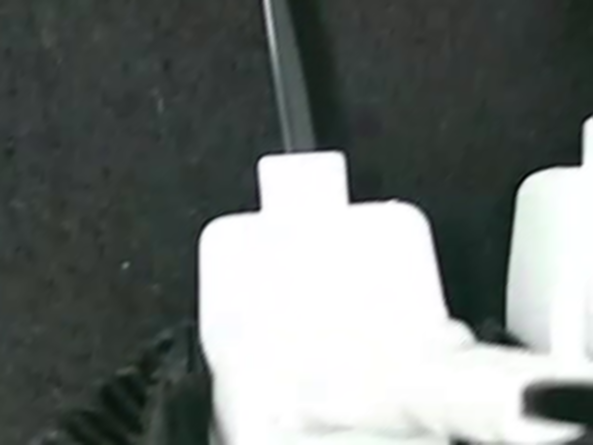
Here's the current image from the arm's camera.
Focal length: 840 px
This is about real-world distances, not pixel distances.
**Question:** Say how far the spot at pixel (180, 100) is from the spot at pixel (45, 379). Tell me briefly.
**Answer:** Around 4.3 centimeters, point to point.

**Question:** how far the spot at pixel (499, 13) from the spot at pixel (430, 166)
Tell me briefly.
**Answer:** That's roughly 2.3 centimeters.

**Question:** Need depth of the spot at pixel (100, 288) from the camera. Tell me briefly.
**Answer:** Maybe 11.6 centimeters.

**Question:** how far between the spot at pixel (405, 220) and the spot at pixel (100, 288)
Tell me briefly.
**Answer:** Around 4.4 centimeters.

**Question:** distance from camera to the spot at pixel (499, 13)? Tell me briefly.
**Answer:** Depth: 12.0 centimeters.

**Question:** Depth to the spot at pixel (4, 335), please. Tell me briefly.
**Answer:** Around 11.5 centimeters.

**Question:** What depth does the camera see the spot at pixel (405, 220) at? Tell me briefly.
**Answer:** I'd say 10.3 centimeters.

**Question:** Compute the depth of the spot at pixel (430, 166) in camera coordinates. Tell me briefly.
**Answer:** Close to 12.1 centimeters.

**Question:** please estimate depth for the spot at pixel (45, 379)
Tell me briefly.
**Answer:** It's 11.6 centimeters away.

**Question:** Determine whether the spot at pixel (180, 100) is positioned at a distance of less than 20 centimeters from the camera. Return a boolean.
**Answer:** True

